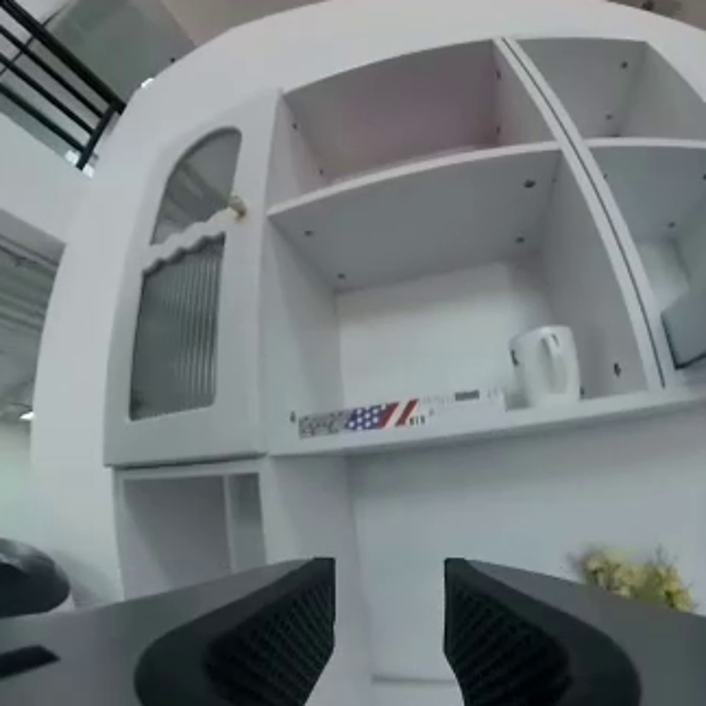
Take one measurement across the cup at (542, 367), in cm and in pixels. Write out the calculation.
True size ≈ 6.9 cm
Edges: (517, 372), (577, 362)
Apparent size = √((577 - 517)² + (372 - 362)²) = 61 px
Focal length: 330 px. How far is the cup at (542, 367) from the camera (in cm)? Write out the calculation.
Distance = focal length × true size / apparent size = 330 × 6.9 / 61 = 37.3 cm
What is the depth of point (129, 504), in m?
0.399
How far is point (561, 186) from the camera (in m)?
0.366
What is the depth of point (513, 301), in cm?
56.4
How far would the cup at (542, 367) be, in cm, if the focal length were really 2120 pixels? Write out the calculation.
Distance = focal length × true size / apparent size = 2120 × 6.9 / 61 = 239.8 cm
